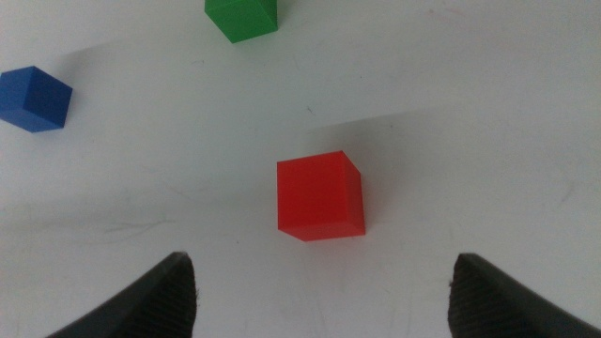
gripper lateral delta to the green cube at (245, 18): left by 6 cm
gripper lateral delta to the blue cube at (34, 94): left by 29 cm
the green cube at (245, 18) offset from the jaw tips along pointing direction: 32 cm
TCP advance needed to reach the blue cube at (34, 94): 34 cm
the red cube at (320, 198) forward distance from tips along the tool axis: 15 cm
